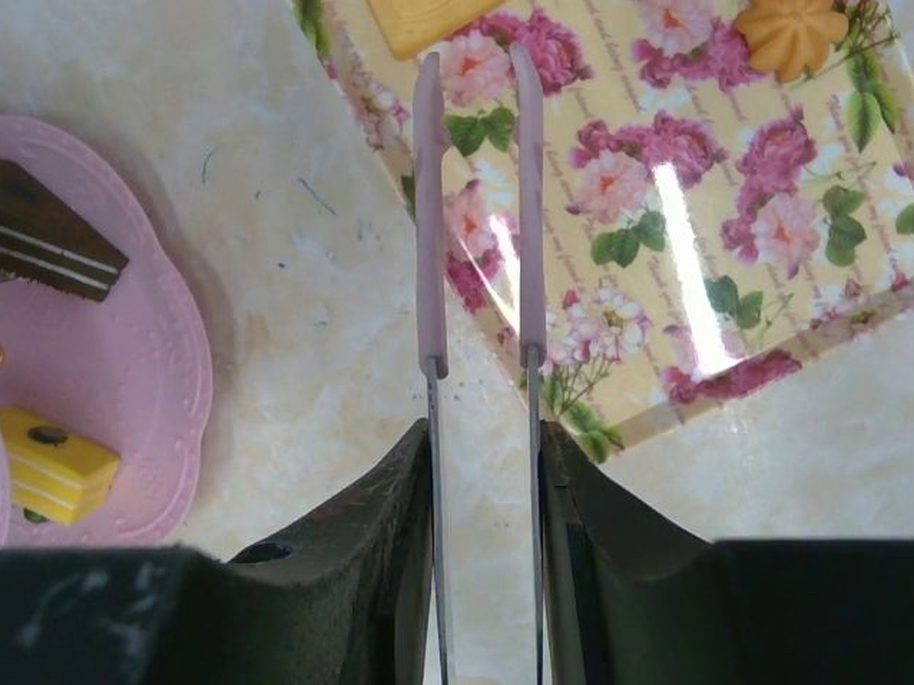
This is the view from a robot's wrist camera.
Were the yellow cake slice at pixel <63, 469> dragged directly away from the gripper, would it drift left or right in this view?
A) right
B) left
B) left
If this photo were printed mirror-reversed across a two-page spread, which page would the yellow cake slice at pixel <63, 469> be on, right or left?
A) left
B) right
B) right
